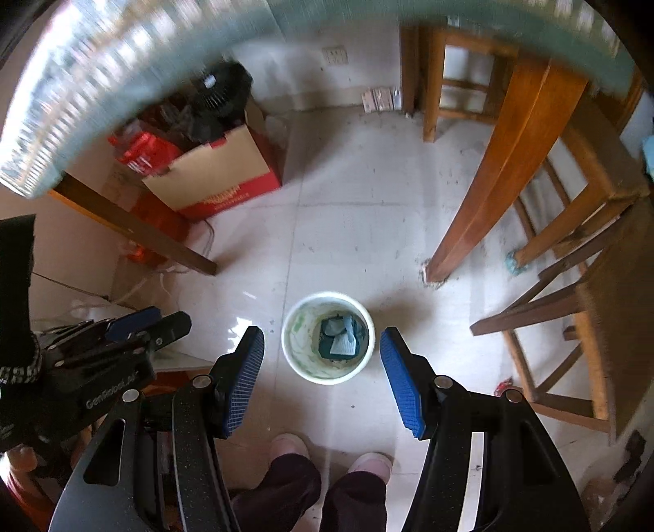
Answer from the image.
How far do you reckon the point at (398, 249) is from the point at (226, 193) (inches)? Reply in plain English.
The estimated distance from the point at (226, 193) to the point at (398, 249) is 22.3 inches.
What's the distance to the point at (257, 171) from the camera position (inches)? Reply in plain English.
The distance from the camera to the point at (257, 171) is 27.9 inches.
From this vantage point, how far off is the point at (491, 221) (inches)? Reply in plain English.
Along the camera's viewing axis, the point at (491, 221) is 10.7 inches out.
